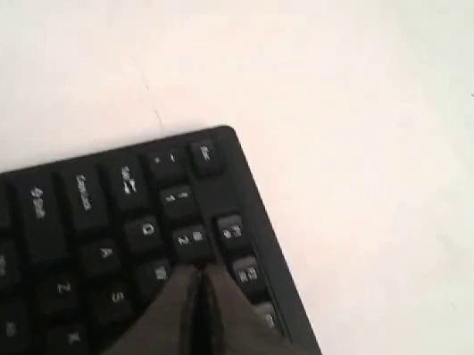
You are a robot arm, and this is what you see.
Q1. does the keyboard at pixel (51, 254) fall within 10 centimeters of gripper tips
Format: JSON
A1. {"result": true}

